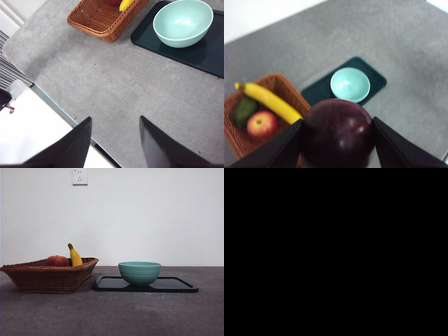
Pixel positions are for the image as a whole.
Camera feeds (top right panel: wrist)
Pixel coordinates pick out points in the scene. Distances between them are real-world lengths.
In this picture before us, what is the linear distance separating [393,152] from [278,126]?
0.384 meters

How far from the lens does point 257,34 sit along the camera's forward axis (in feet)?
2.136

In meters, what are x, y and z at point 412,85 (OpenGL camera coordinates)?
(0.261, -0.006, -0.566)

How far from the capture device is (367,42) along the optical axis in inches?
26.34

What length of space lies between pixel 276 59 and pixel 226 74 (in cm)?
16.5

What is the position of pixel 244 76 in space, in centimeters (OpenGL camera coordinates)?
(-31.9, 2.5, -53.9)

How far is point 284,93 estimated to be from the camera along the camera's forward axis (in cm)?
48.3

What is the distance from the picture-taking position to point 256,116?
0.391m

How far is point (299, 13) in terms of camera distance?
0.740m

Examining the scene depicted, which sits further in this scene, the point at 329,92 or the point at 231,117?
the point at 329,92

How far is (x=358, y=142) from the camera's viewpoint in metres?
0.096

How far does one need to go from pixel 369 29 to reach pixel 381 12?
0.502ft

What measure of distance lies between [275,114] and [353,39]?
42.9 centimetres

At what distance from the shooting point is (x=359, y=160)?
9.6 cm

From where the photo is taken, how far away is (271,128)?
15.32 inches

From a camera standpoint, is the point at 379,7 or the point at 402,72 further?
the point at 379,7

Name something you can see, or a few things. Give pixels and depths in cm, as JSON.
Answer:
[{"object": "plum", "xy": [337, 135], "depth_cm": 9.5}, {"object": "banana", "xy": [269, 99], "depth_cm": 43.0}, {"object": "green bowl", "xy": [350, 84], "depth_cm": 53.8}, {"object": "red apple", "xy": [262, 123], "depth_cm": 38.1}, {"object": "green fruit", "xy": [244, 109], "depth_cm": 41.1}]

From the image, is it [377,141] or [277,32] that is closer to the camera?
[377,141]
